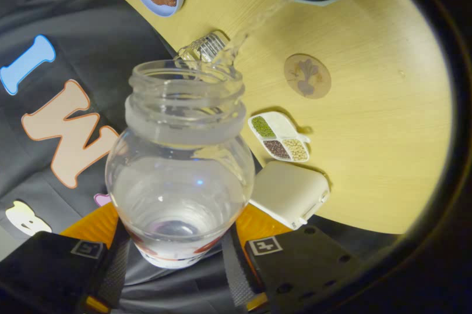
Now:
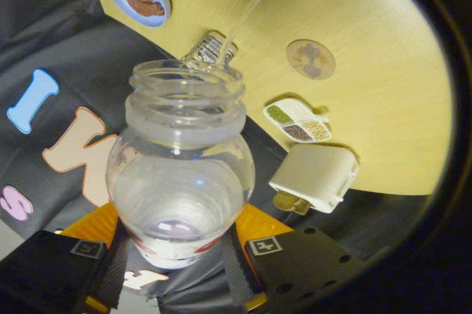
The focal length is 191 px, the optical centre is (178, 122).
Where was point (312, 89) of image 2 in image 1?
[301, 106]
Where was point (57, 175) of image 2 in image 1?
[30, 142]
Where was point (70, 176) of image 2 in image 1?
[43, 146]
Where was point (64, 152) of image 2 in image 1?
[43, 120]
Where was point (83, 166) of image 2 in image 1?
[58, 138]
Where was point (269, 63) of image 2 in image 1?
[264, 72]
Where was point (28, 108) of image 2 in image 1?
[20, 70]
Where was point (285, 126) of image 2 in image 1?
[266, 140]
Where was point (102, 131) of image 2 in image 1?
[85, 107]
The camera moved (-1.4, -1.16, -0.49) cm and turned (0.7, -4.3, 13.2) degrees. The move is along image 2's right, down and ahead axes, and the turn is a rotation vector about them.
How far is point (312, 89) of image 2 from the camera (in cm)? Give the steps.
Match in image 1: (301, 106)
Lens distortion: too large to triangulate
Depth by eye ≈ 27.8 cm
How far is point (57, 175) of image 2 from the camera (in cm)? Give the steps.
Match in image 1: (30, 142)
Lens distortion: too large to triangulate
Depth by eye ≈ 61.5 cm
